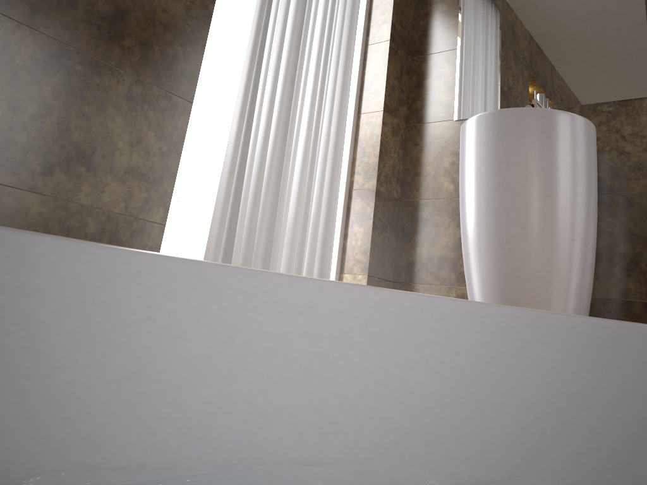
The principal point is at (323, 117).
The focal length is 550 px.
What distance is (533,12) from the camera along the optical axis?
237 cm

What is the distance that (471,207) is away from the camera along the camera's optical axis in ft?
5.94

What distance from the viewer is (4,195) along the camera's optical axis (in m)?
1.16

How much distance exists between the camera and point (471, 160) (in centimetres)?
186

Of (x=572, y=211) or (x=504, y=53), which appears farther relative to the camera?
(x=504, y=53)

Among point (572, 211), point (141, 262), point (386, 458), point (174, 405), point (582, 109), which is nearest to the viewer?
point (174, 405)

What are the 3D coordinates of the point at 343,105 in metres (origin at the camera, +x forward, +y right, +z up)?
(2.10, 0.08, 0.05)

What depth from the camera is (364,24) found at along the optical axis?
8.74 ft

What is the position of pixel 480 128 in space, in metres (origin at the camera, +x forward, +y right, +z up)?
(1.86, 0.53, -0.04)

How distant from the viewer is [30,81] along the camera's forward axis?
4.05 ft

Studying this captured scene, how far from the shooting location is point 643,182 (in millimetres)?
1891

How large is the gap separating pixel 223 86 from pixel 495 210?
1700 mm

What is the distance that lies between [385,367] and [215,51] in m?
2.80

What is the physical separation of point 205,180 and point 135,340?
2.46m

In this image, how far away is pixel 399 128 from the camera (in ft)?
8.32

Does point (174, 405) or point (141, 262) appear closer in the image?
point (174, 405)

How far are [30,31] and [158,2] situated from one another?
0.38m

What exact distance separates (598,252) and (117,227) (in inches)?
62.1

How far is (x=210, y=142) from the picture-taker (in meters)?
2.85

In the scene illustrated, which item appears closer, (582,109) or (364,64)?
(582,109)

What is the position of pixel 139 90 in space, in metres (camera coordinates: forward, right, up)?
(1.46, -0.49, 0.07)

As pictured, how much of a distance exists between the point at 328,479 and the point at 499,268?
58.0 inches

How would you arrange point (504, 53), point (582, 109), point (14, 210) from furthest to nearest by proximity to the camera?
point (504, 53), point (582, 109), point (14, 210)
